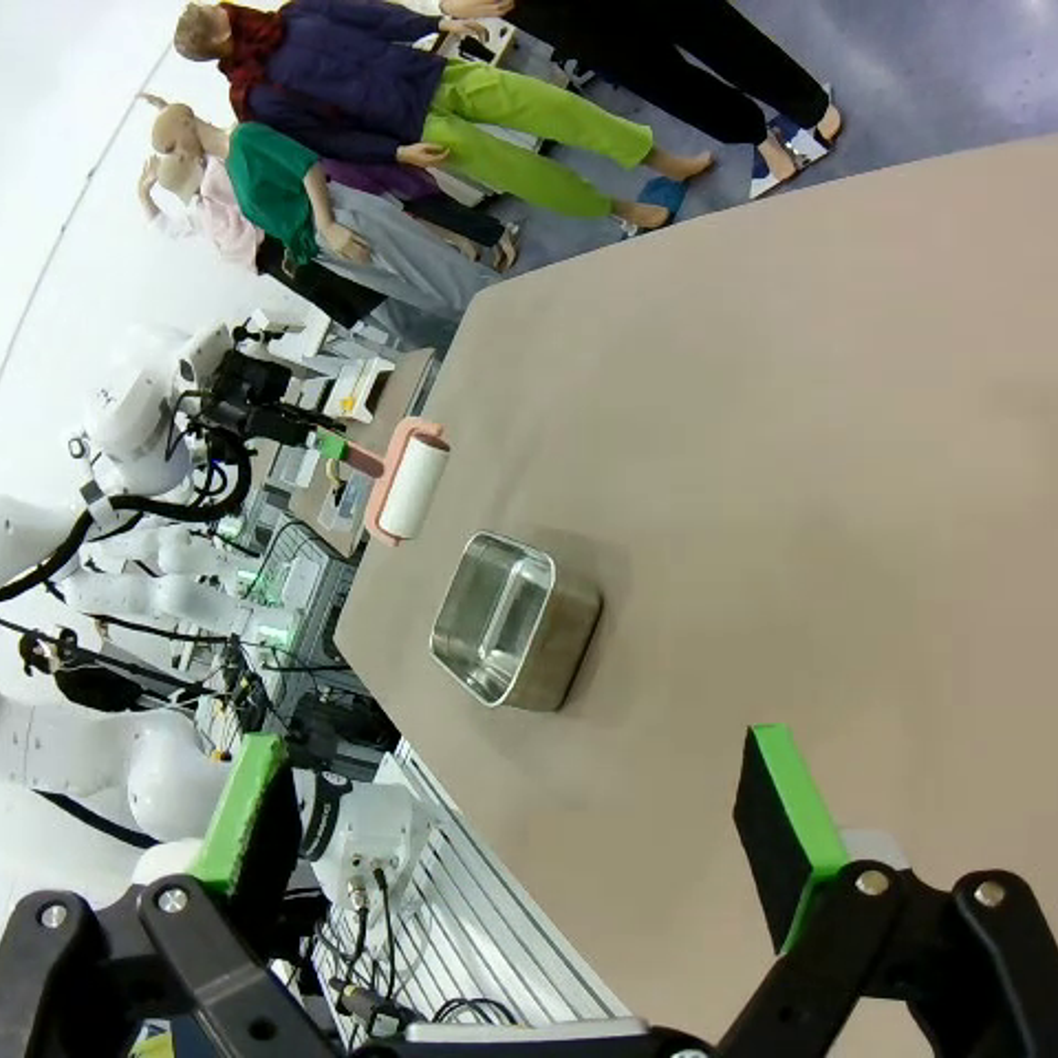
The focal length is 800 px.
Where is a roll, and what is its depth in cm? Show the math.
Position in the image: (424, 463)
Opposite edges: (395, 533), (432, 439)
Apparent span = √((432 - 395)² + (533 - 439)²) = 101 px
Real span ≈ 10.2 cm
Depth = focal length × real span / apparent span = 800 × 10.2 / 101 = 80.8 cm
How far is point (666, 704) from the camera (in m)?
0.517
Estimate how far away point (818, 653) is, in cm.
42.5
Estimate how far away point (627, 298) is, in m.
0.777
